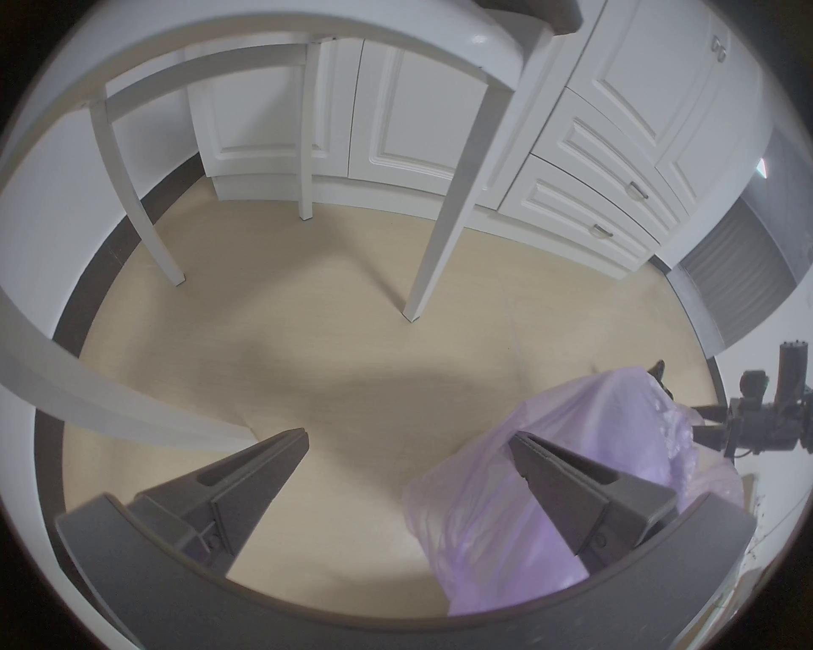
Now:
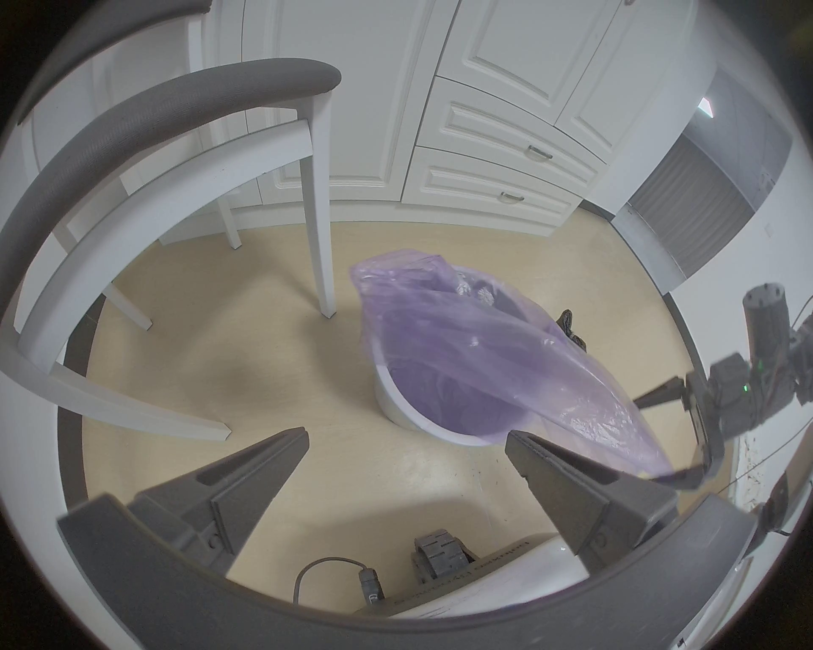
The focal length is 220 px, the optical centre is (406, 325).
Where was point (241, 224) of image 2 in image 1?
[319, 195]
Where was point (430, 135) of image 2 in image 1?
[547, 146]
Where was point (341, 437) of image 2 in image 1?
[407, 478]
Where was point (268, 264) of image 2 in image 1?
[342, 244]
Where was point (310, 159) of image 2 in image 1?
[510, 96]
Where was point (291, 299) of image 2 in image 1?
[366, 290]
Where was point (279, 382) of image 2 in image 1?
[336, 390]
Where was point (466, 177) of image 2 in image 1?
[568, 200]
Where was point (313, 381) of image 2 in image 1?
[382, 397]
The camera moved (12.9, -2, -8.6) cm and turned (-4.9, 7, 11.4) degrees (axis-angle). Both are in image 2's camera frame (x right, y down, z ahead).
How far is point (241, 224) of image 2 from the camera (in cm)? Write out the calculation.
Same point in image 1: (319, 195)
Lens distortion: too large to triangulate
Depth by eye ≈ 52.2 cm
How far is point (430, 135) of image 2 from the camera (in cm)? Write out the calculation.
Same point in image 1: (547, 146)
Lens distortion: too large to triangulate
Depth by eye ≈ 44.0 cm
